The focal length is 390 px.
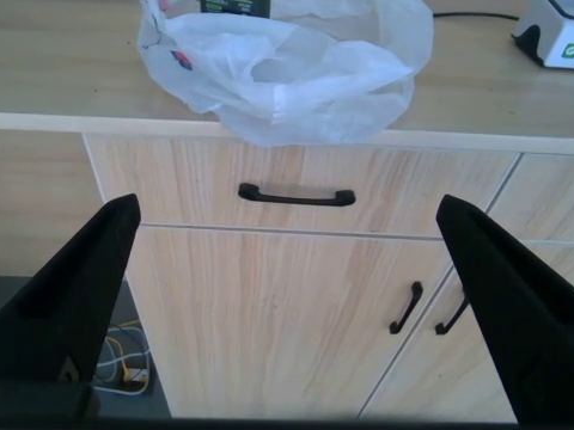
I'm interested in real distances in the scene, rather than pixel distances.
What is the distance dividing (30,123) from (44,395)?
38.0 cm

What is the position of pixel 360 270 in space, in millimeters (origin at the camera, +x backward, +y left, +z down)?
(-525, -98, 75)

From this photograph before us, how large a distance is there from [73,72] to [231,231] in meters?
0.255

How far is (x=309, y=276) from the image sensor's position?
1.746ft

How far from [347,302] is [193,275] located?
228 millimetres

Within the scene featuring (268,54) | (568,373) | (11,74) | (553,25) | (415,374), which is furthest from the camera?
(415,374)

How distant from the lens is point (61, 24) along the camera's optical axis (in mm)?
524

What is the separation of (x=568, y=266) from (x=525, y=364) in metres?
0.546

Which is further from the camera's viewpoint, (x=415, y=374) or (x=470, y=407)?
(x=470, y=407)

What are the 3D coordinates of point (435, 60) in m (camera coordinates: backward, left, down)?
(-0.516, -0.192, -0.199)

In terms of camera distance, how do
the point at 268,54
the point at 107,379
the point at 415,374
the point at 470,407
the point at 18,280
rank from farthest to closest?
the point at 18,280 → the point at 107,379 → the point at 470,407 → the point at 415,374 → the point at 268,54

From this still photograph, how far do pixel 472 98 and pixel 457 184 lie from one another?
101mm

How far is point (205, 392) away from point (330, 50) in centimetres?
75.3

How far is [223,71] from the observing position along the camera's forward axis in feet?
0.953

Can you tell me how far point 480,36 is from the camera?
1.941 ft

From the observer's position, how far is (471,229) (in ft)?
0.374

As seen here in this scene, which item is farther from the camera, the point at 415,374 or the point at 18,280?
the point at 18,280

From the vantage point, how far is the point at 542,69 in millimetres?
515

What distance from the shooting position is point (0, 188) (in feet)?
3.226

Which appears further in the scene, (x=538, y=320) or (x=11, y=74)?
(x=11, y=74)

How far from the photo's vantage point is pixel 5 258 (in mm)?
1190

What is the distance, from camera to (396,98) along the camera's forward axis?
38.5cm

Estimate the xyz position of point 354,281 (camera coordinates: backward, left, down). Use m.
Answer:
(-0.543, -0.093, 0.093)
